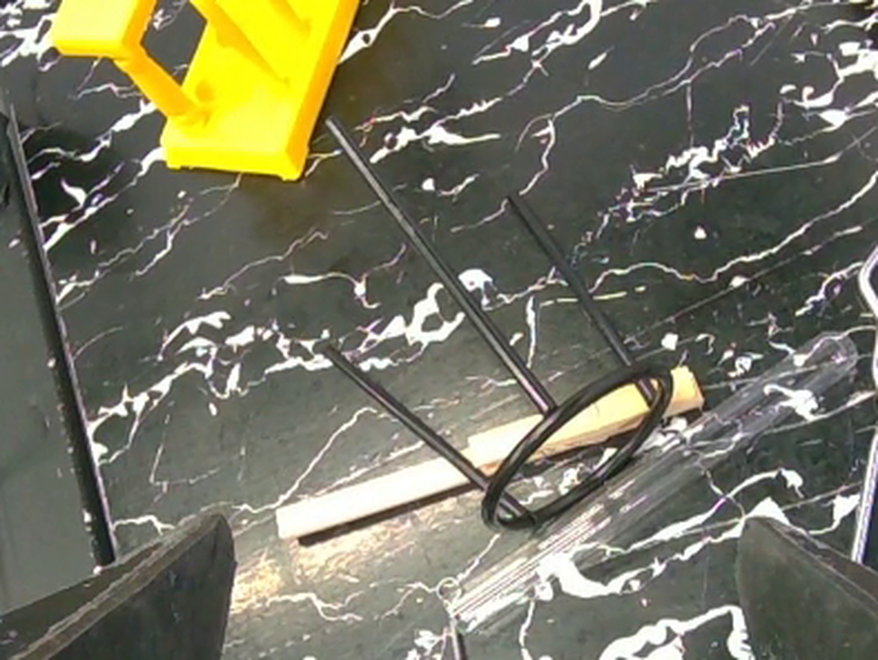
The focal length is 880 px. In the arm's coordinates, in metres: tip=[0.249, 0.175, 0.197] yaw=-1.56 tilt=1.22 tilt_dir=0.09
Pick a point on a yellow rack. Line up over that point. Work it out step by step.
Yellow rack: pixel (244, 112)
Going straight down, the gripper lands at: (608, 639)
Error right in the image ≈ -0.161 m
Error up in the image ≈ 0.254 m
Image right, in the arm's axes = (cos(yaw), sin(yaw)) = (cos(-1.56), sin(-1.56)) = (0.011, -1.000)
Image up, in the arm's axes = (-sin(yaw), cos(yaw)) = (1.000, 0.011)
Move = error right * image right + error up * image up = -0.161 * (0.011, -1.000) + 0.254 * (1.000, 0.011) = (0.252, 0.164) m
Target = tip + move = (0.249, 0.175) + (0.252, 0.164) = (0.501, 0.339) m
Distance to move = sqrt(0.252^2 + 0.164^2) = 0.301 m
Lined up already (within 0.02 m)? 0.301 >= 0.02, so no
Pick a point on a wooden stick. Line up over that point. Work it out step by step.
Wooden stick: pixel (406, 480)
Going straight down, the gripper lands at: (608, 639)
Error right in the image ≈ -0.076 m
Error up in the image ≈ 0.065 m
Image right, in the arm's axes = (cos(yaw), sin(yaw)) = (cos(-1.56), sin(-1.56)) = (0.011, -1.000)
Image up, in the arm's axes = (-sin(yaw), cos(yaw)) = (1.000, 0.011)
Move = error right * image right + error up * image up = -0.076 * (0.011, -1.000) + 0.065 * (1.000, 0.011) = (0.064, 0.077) m
Target = tip + move = (0.249, 0.175) + (0.064, 0.077) = (0.313, 0.252) m
Distance to move = sqrt(0.064^2 + 0.077^2) = 0.100 m
Lined up already (within 0.02 m)? 0.100 >= 0.02, so no
